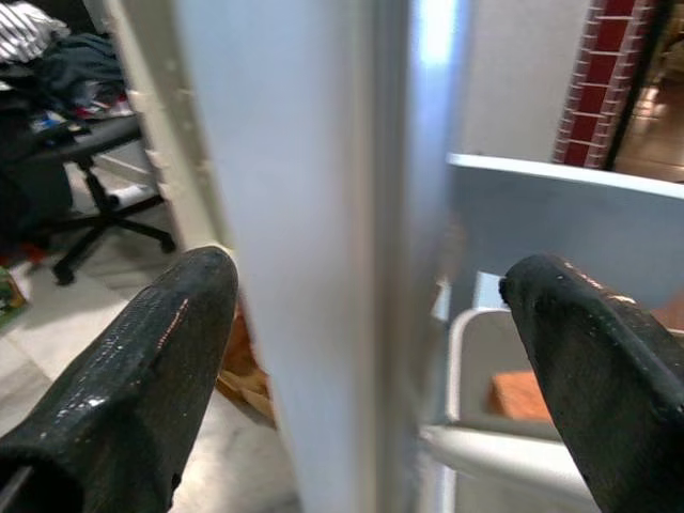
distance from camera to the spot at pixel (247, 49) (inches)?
7.4

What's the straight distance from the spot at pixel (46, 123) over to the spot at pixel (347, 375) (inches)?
49.2

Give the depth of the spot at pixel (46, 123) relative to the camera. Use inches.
46.1

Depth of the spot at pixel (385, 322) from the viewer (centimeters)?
27.2

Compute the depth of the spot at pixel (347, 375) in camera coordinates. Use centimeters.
33.2

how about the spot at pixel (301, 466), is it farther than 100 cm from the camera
No

